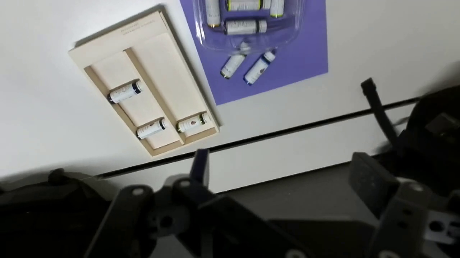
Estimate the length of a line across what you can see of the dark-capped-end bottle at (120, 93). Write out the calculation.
Physical size: about 7.1 cm
Opposite edges: (108, 100), (139, 85)
Size in the image = sqrt((139 - 108)^2 + (100 - 85)^2) = 34 px
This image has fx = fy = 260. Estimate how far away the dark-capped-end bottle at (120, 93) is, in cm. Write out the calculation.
Distance = focal length * physical size / size in the image = 260 * 7.1 / 34 = 54.3 cm
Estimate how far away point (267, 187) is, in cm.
76.7
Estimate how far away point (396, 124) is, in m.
0.688
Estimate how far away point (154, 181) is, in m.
0.705
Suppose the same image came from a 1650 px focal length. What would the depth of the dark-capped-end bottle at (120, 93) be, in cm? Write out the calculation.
Distance = focal length * physical size / size in the image = 1650 * 7.1 / 34 = 344.6 cm
